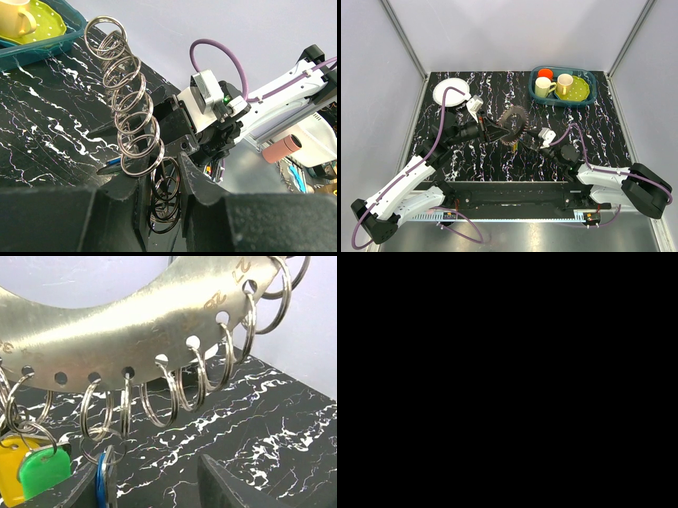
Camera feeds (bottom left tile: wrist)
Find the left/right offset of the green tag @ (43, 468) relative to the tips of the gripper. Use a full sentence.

Seen from the wrist camera, the green tag @ (43, 468) is offset from the fingertips by 4.6cm left.

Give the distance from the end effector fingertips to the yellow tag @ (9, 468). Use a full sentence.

Measured at the fingertips, my distance to the yellow tag @ (9, 468) is 6.6cm.

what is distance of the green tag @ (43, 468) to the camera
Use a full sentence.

The depth at the green tag @ (43, 468) is 12.4cm.

